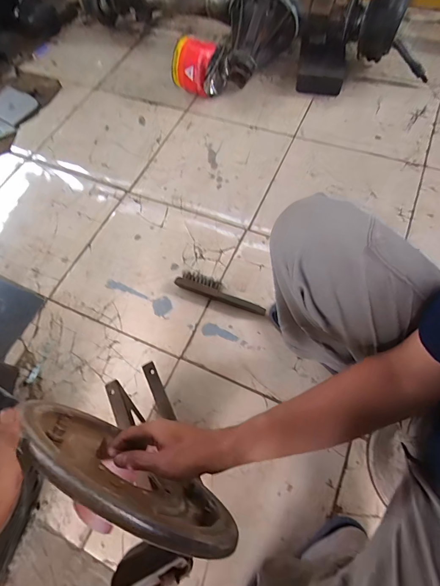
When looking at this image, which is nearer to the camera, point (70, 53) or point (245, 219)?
point (245, 219)

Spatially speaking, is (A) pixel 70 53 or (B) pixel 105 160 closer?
(B) pixel 105 160

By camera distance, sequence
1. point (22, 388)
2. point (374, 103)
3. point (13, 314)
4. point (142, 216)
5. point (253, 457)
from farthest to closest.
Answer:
point (374, 103)
point (142, 216)
point (13, 314)
point (22, 388)
point (253, 457)

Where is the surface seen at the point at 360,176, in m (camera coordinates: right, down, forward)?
(0.419, -0.346, 0.956)

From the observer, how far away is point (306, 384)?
71.1cm

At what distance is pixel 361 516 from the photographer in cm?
59.1

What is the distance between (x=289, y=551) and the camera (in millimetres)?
576

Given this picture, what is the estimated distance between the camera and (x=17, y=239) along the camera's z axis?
3.152ft

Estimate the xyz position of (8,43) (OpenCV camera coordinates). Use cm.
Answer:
(-92.1, -108.5, 139.7)

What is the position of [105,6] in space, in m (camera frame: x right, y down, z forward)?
(-0.465, -1.169, 1.309)

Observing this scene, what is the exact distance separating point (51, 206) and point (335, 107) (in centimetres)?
98.6

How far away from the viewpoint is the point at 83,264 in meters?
0.912

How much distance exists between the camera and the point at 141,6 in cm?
124.2

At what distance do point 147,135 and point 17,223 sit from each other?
526 millimetres

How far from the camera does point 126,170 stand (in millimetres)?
1051

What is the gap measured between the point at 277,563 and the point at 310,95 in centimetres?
128.2

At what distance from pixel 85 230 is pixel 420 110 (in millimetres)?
1126

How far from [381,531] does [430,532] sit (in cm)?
5.1

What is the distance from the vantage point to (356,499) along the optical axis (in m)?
0.606

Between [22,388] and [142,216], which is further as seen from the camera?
[142,216]

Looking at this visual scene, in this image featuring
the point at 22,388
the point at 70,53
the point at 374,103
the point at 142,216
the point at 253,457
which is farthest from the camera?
the point at 70,53

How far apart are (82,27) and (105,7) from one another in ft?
0.546

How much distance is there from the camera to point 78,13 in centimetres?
136.7
